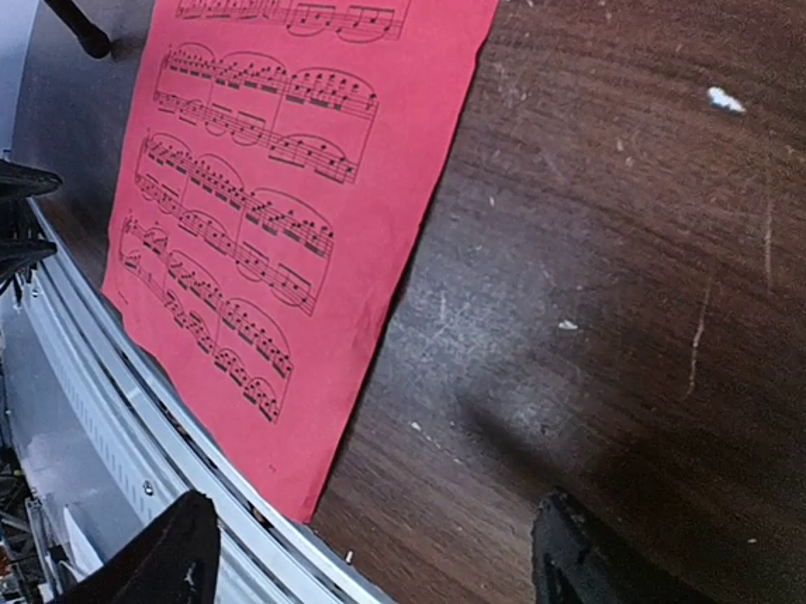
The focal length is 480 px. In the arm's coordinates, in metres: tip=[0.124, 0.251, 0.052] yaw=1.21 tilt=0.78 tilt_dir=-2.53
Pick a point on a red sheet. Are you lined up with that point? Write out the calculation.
Red sheet: pixel (307, 68)
Where the gripper would land if lowered vertically: (467, 456)
Offset right in the picture ~ -0.056 m
Offset up in the picture ~ 0.122 m
Picture right, in the arm's axes = (cos(yaw), sin(yaw)) = (cos(1.21), sin(1.21)) = (0.353, 0.936)
Picture up, in the arm's axes = (-sin(yaw), cos(yaw)) = (-0.936, 0.353)
Move = offset right * picture right + offset up * picture up = -0.056 * (0.353, 0.936) + 0.122 * (-0.936, 0.353) = (-0.134, -0.009) m
New position = tip + move = (0.124, 0.251) + (-0.134, -0.009) = (-0.010, 0.242) m
Distance to move = sqrt((-0.134)**2 + (-0.009)**2) = 0.134 m
Lined up (within 0.02 m)? 0.134 >= 0.02, so no
